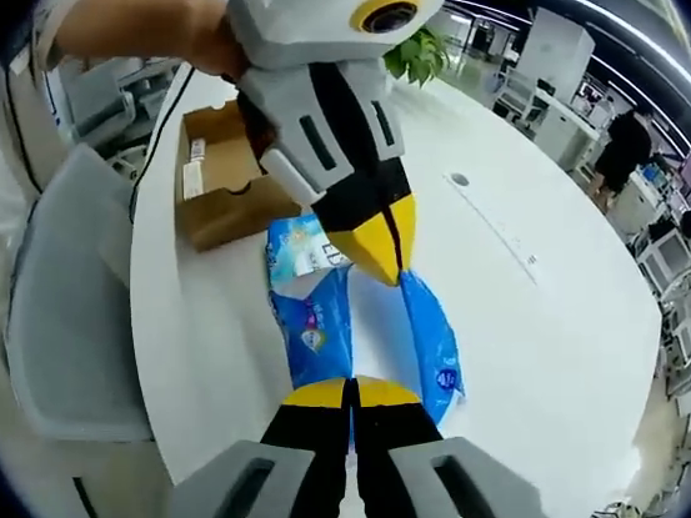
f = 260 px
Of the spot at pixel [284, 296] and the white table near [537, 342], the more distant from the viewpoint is the white table near [537, 342].
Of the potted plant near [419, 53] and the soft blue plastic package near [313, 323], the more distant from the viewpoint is the potted plant.
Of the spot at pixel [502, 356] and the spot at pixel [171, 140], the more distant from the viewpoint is the spot at pixel [171, 140].
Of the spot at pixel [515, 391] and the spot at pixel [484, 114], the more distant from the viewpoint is the spot at pixel [484, 114].
